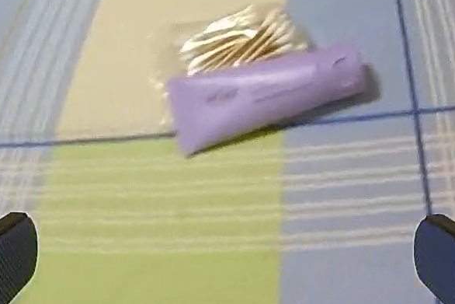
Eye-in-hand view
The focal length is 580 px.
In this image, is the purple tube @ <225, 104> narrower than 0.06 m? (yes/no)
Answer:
Yes
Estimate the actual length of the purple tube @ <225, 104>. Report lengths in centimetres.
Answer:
About 11.2 cm
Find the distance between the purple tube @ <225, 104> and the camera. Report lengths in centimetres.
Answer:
About 32.4 cm
